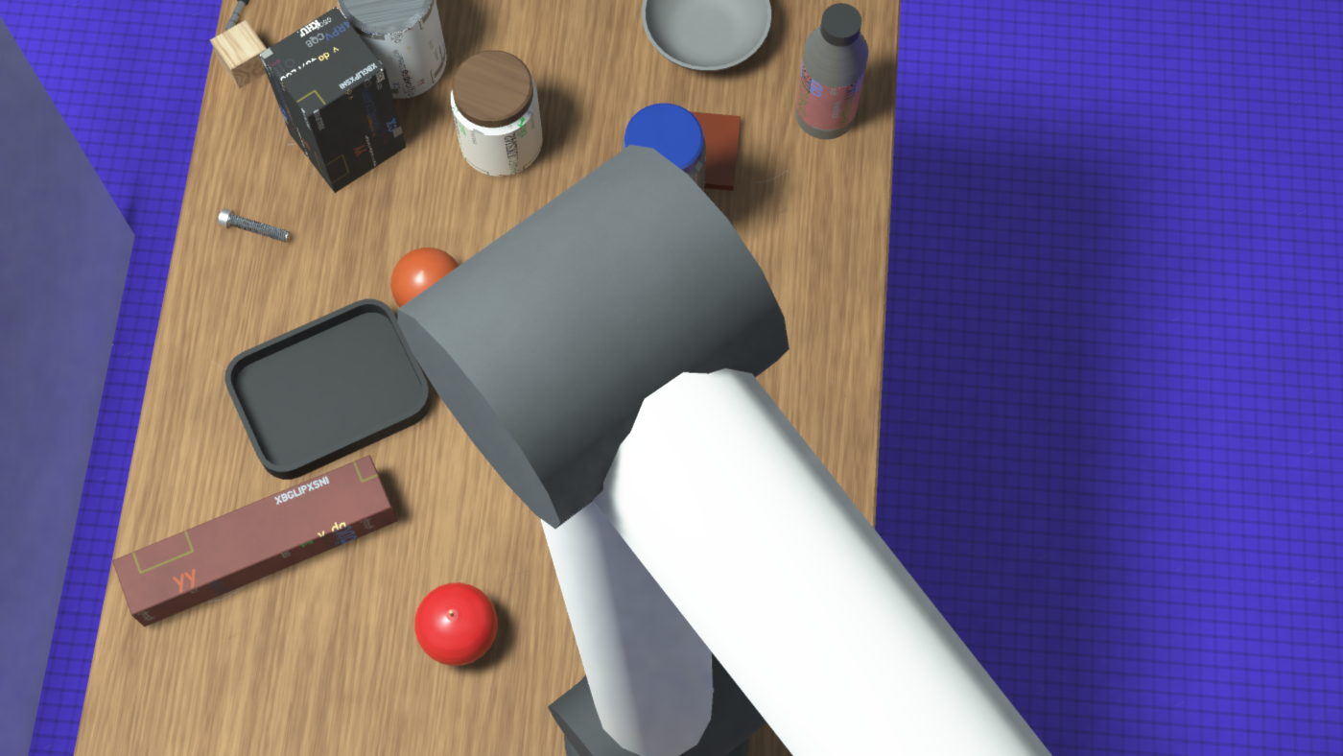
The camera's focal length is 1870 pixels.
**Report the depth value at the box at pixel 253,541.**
Looks like 1.37 metres.

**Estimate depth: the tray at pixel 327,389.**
I'd say 1.45 metres.

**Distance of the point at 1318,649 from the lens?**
Depth: 2.07 metres.

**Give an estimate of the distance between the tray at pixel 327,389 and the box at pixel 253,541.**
Roughly 0.14 metres in a straight line.

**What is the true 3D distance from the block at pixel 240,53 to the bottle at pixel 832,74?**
The distance is about 0.48 metres.

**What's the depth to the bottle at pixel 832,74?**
1.44 metres, roughly.

